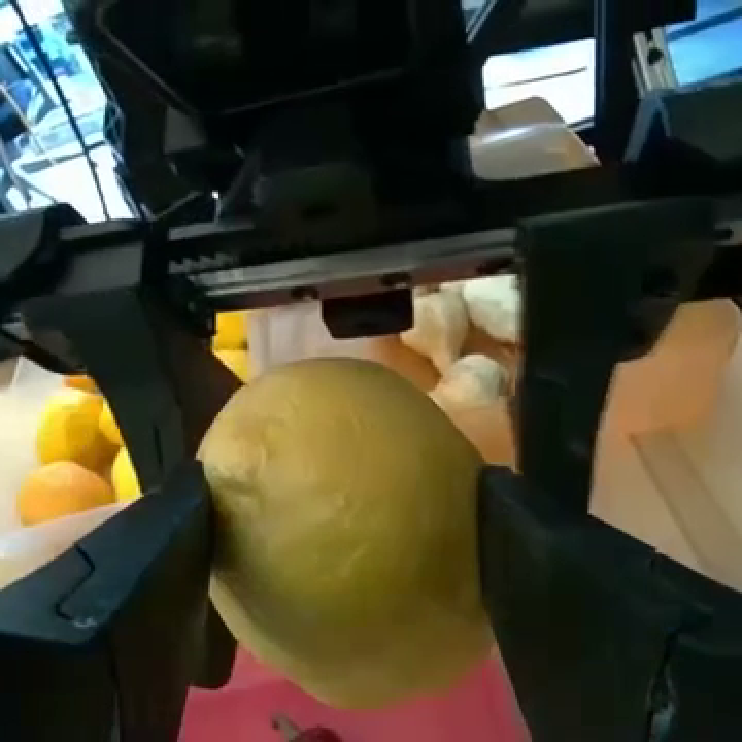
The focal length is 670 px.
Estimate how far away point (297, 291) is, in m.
0.149
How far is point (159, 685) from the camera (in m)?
0.073
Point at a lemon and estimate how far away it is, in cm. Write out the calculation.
Pixel: (71, 442)
Edges: (39, 423), (100, 429)
Size in the image = sqrt((100 - 39)^2 + (429 - 423)^2) = 61 px
True size: about 4.4 cm
Distance from the camera = focal length * true size / size in the image = 670 * 4.4 / 61 = 48.3 cm
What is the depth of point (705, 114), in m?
0.106
